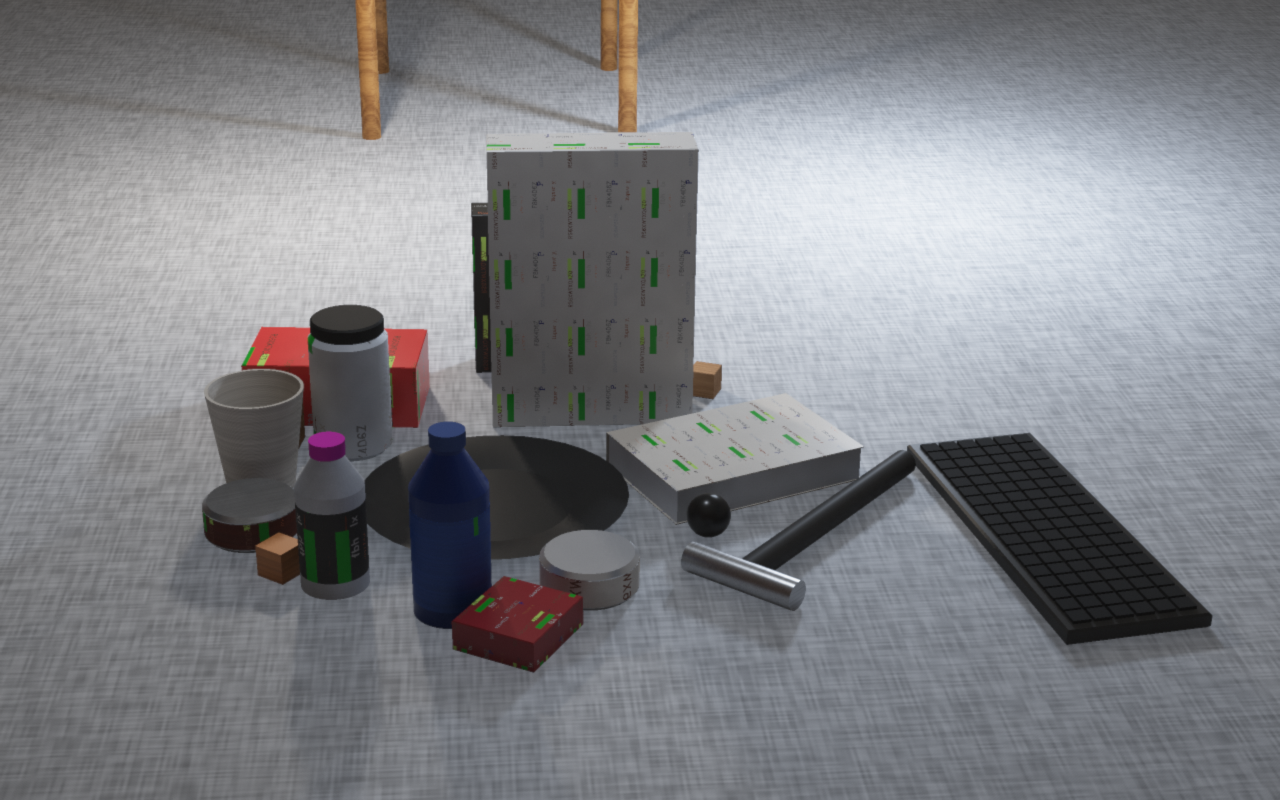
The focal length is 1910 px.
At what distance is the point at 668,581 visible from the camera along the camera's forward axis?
1.64 metres

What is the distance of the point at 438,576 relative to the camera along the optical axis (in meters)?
1.54

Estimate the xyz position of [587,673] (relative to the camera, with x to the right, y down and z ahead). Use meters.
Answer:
(-0.041, 0.216, 1.504)

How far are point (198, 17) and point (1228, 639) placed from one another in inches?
98.66

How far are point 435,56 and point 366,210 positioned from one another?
0.82m

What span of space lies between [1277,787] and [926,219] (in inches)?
49.33

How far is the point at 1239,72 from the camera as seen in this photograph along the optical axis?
3.23 m

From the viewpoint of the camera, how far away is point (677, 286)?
1867mm

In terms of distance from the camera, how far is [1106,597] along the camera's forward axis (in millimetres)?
1587

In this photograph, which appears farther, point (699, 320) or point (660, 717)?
point (699, 320)

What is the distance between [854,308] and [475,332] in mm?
471

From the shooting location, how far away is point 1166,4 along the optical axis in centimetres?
369.5

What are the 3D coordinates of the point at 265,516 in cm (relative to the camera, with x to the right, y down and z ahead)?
(-32.7, 10.2, 166.5)

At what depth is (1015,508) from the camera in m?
1.74

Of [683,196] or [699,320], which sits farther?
[699,320]

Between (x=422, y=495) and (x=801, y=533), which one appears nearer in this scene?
(x=422, y=495)

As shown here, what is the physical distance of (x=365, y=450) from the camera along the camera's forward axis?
1.83 metres
